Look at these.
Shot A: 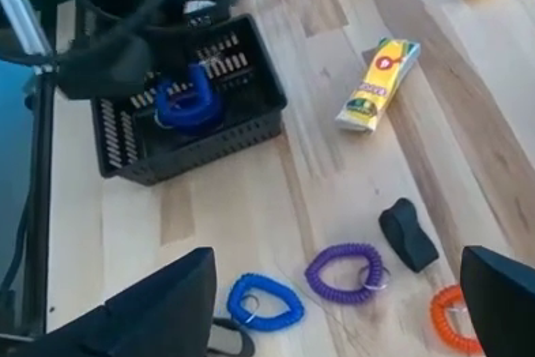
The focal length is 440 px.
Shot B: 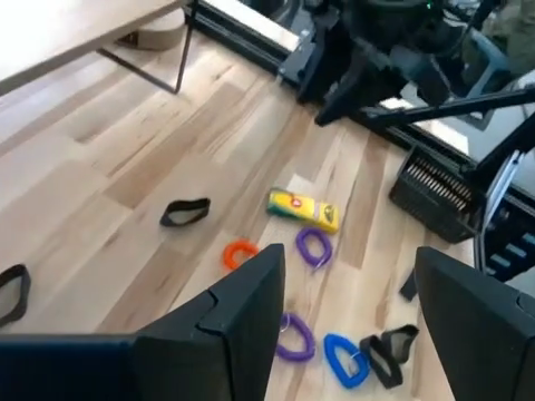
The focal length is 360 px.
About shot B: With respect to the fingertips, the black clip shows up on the left side of the frame.
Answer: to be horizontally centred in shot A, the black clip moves left.
